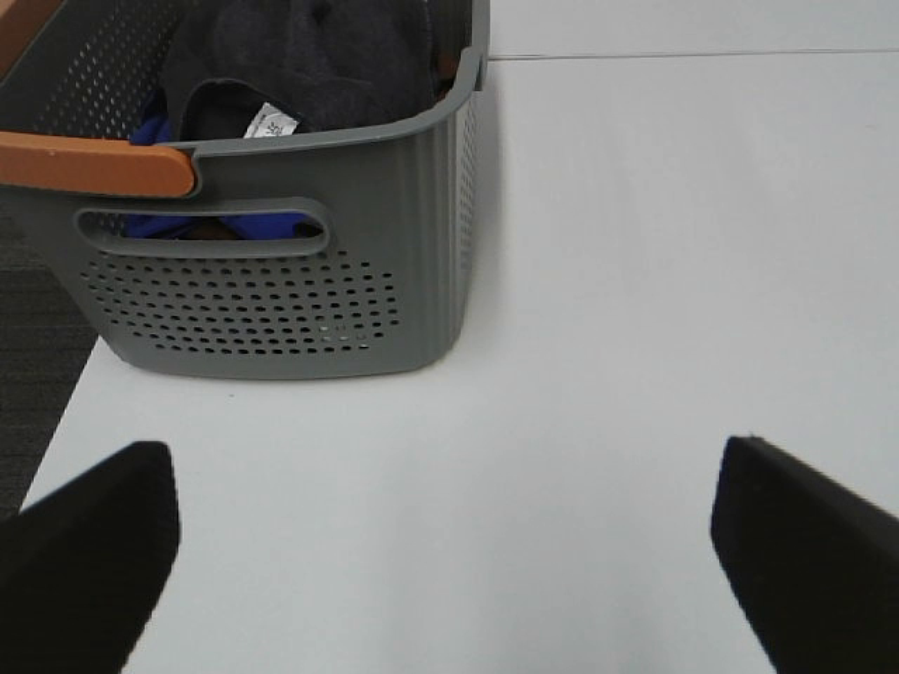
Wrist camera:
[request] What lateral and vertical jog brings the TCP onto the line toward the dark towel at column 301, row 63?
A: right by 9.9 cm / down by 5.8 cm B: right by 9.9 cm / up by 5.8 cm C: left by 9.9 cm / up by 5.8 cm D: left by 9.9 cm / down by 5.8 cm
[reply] C
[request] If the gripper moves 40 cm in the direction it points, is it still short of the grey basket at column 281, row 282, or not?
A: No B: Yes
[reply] A
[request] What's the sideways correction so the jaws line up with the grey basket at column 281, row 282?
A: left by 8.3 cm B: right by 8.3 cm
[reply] A
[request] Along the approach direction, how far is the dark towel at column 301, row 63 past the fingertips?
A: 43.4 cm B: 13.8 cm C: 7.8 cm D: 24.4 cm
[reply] A
